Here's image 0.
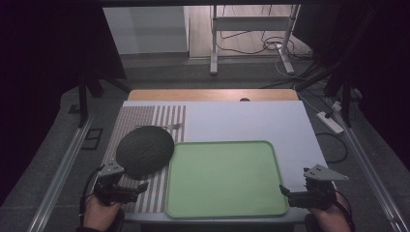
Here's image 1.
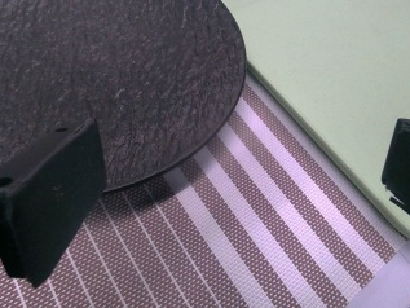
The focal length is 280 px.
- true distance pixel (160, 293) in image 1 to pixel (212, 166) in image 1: 78 millimeters
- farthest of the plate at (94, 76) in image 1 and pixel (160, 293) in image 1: the plate at (94, 76) in image 1
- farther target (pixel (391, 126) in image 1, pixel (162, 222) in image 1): pixel (391, 126) in image 1
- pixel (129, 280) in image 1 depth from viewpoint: 149 millimeters
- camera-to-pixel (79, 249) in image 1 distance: 156 millimeters
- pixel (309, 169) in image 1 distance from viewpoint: 183 millimeters
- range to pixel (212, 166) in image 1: 180 millimeters
